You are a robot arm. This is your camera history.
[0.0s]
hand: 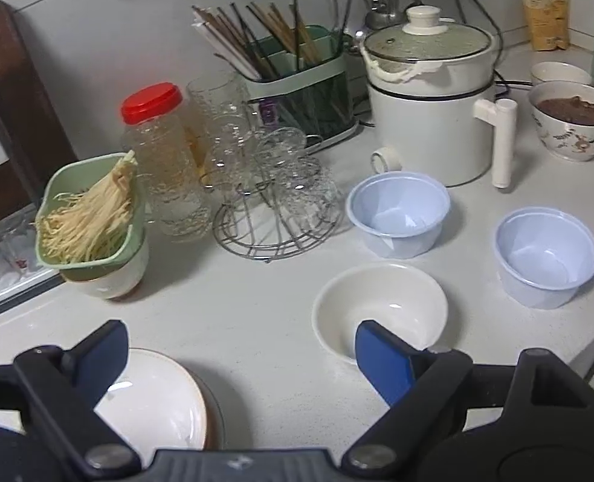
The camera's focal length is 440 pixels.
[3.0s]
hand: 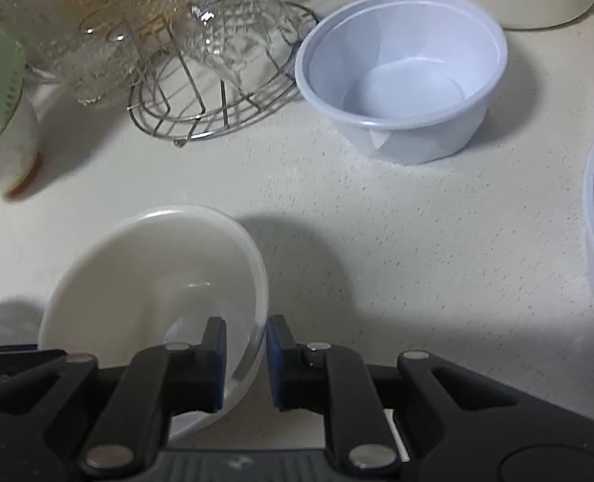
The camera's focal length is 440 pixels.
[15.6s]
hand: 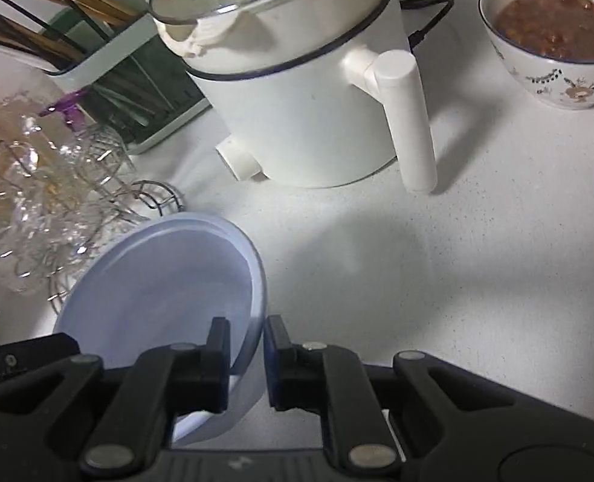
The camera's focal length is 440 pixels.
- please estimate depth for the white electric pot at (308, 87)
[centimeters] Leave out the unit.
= 26.4
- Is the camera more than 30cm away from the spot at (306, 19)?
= no
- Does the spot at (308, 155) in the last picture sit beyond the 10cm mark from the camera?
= yes
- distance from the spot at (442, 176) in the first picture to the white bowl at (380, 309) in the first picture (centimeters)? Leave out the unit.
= 21.7
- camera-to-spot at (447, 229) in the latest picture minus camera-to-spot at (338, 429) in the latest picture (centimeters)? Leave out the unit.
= 23.8
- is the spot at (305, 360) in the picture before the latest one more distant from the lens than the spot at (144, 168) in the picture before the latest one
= no
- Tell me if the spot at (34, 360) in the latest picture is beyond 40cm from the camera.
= no
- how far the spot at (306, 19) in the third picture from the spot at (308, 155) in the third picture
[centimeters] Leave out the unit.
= 11.2
